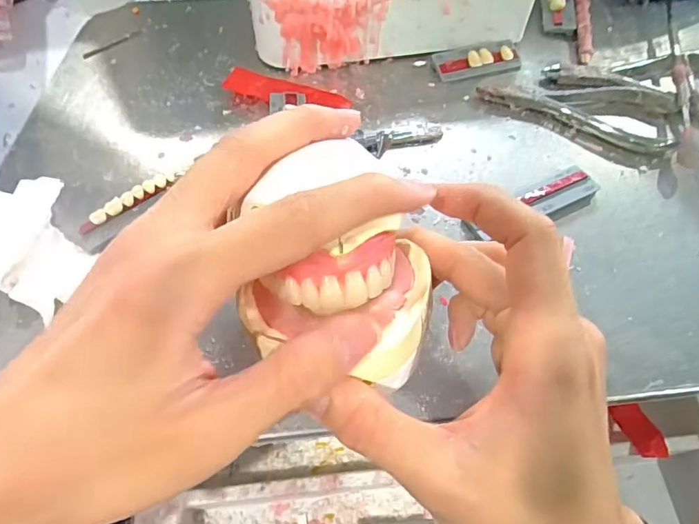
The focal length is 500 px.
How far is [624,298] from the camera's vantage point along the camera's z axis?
26.6 centimetres

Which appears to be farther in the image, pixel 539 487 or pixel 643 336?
pixel 643 336

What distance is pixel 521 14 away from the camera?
34.1 cm

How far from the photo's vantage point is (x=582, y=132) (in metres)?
0.321

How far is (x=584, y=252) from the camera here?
28.0 centimetres

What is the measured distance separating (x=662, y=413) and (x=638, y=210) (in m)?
0.205

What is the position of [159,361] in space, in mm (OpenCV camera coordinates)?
(-50, 26, 130)

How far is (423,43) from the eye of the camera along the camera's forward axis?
1.129 ft

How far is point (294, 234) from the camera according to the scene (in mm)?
132

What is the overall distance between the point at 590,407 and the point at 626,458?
27.5 cm

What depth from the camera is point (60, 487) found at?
0.132 metres

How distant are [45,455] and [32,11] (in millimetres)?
375

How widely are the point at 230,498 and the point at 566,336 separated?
11.35 inches

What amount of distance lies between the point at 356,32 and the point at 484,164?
0.399 feet

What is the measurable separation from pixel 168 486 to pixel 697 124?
357 mm

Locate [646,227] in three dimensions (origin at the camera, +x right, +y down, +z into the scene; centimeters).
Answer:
(17.3, -2.0, 28.9)

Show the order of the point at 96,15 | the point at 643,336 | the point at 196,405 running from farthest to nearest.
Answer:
the point at 96,15 > the point at 643,336 > the point at 196,405

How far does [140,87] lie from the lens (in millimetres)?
331

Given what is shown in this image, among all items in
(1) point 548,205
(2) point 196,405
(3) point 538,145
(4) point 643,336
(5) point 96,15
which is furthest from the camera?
(5) point 96,15

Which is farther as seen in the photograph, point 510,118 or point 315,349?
point 510,118

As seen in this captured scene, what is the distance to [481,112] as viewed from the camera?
1.076ft

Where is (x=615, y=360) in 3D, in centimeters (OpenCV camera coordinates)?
(13.8, 5.1, 25.7)
